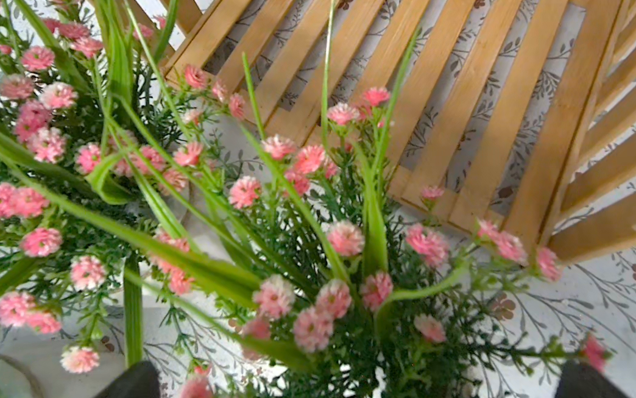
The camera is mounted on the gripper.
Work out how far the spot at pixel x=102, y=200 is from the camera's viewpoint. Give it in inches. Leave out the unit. 6.0
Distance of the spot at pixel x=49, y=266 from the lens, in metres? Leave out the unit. 0.153
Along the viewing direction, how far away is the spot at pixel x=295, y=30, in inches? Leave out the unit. 12.0
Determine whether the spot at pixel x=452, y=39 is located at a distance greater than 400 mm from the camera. no
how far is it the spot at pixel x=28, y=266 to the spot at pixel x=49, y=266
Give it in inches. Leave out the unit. 0.2
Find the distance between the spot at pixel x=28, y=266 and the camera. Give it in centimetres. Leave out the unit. 15.0
